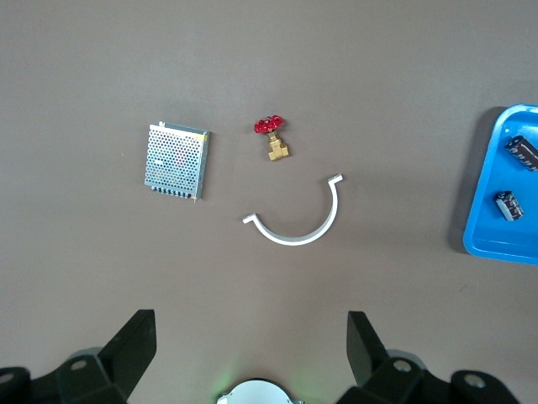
**Give me the in-plane correction for aiming the gripper at the red-handled brass valve.
A) 0.0 centimeters right and 16.0 centimeters down
B) 0.0 centimeters right and 16.0 centimeters up**
B) 0.0 centimeters right and 16.0 centimeters up

**Is the red-handled brass valve still farther away than 59 centimeters along the line the tool tip is pointing?
A) No
B) Yes**
A) No

